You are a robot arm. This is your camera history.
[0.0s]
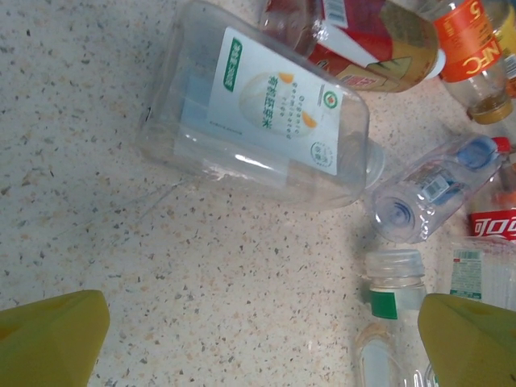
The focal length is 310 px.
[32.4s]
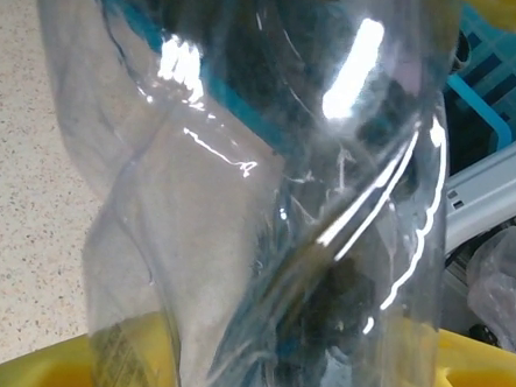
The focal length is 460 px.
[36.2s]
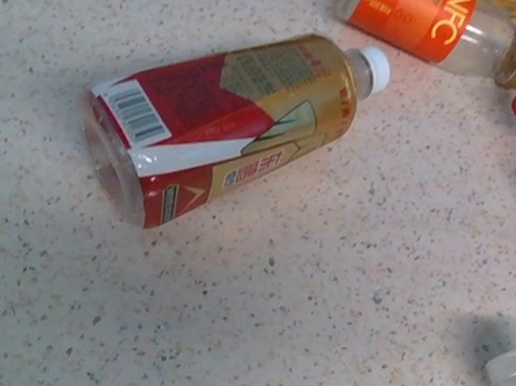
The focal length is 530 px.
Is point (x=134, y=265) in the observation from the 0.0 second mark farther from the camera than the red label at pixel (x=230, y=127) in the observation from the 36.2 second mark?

nope

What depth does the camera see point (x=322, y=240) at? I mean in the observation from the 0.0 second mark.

0.244 meters

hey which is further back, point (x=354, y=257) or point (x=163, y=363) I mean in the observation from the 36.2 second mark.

point (x=354, y=257)

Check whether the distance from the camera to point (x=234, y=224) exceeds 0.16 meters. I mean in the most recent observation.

yep

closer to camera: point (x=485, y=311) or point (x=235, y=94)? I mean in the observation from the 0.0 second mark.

point (x=485, y=311)

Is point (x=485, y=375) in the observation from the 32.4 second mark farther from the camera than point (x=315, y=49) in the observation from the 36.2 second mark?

nope

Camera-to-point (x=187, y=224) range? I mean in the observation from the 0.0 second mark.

0.193 meters

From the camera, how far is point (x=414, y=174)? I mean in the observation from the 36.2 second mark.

0.351 meters

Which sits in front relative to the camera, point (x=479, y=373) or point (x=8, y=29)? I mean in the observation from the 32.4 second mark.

point (x=479, y=373)

